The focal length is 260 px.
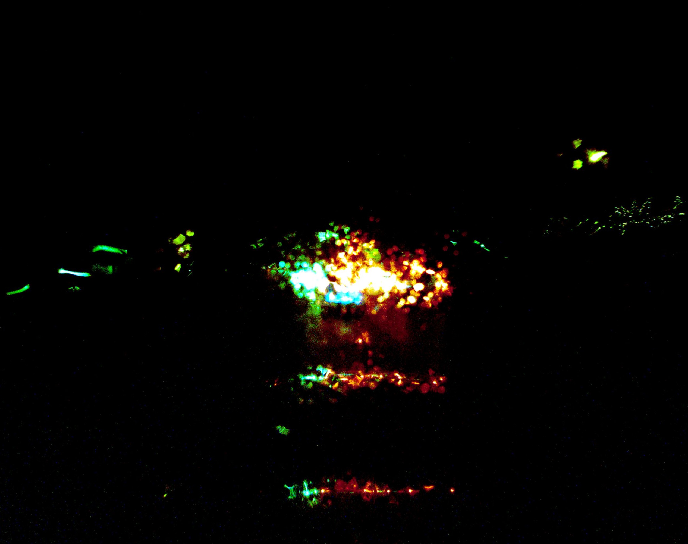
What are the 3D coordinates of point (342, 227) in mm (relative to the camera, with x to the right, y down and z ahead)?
(-144, -4822, 29212)

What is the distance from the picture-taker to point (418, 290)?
10.7 meters

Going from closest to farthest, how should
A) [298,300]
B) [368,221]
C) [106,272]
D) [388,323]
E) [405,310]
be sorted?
[388,323], [405,310], [298,300], [106,272], [368,221]

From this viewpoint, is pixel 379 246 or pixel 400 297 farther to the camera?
pixel 379 246

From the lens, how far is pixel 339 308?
9.73 metres

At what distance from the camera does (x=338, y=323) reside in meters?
7.79

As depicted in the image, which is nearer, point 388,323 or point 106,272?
point 388,323

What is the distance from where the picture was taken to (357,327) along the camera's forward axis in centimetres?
956

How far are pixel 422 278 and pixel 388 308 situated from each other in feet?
5.97

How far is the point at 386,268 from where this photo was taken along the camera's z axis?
181 ft

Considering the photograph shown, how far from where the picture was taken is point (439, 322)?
7567mm

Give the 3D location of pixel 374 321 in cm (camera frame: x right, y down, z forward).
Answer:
(95, 148, 802)

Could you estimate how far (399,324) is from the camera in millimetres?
7404

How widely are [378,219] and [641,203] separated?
40.9 metres

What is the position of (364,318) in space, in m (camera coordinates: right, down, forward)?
(0.78, 1.64, 9.48)

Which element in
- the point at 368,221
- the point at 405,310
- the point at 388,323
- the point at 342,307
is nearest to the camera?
the point at 388,323

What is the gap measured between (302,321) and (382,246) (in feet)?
159

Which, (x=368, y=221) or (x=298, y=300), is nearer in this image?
(x=298, y=300)

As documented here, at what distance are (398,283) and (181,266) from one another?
42.7 metres

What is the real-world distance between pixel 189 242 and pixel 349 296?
84.2 ft

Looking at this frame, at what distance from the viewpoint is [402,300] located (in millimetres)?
10750

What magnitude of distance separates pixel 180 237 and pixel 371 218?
3778 centimetres

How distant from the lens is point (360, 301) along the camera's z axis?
9696mm
